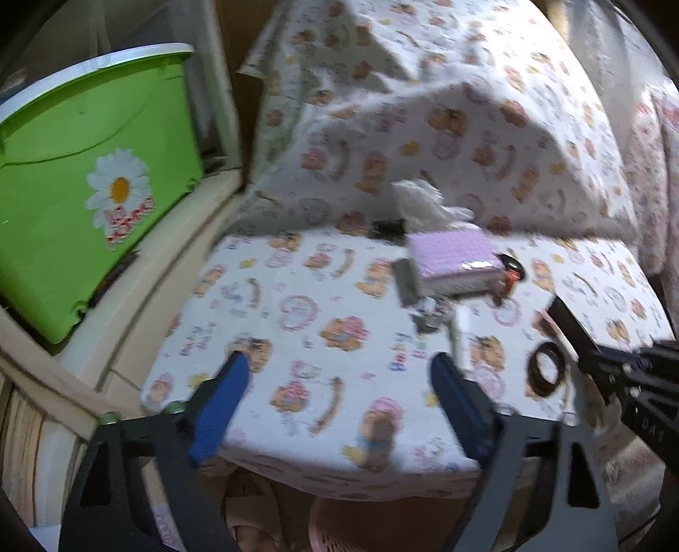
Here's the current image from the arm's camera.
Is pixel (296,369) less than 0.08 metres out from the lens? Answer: No
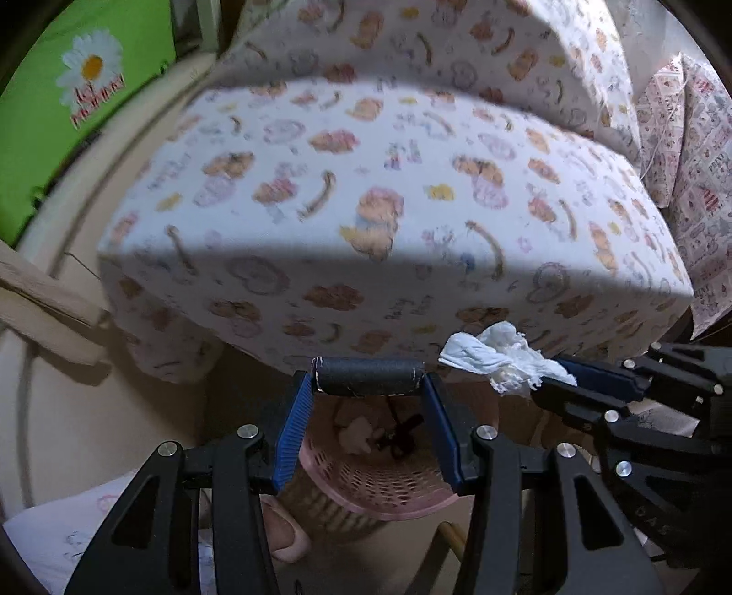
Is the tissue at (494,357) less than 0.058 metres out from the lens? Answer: No
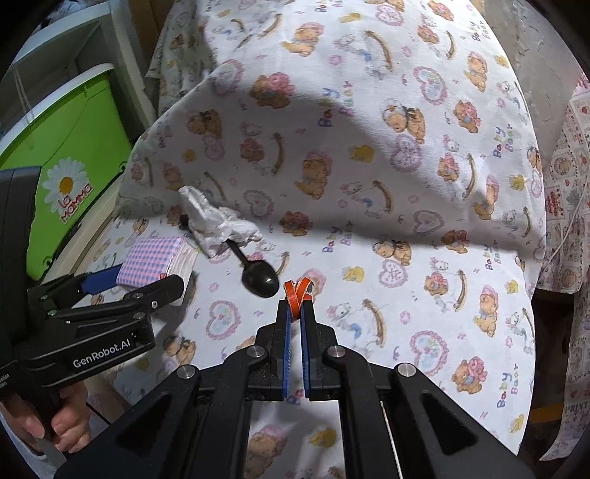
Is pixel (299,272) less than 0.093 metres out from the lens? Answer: No
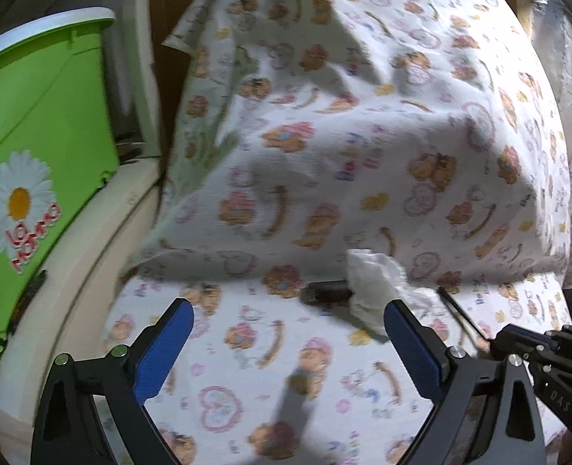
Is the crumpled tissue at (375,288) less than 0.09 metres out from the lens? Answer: No
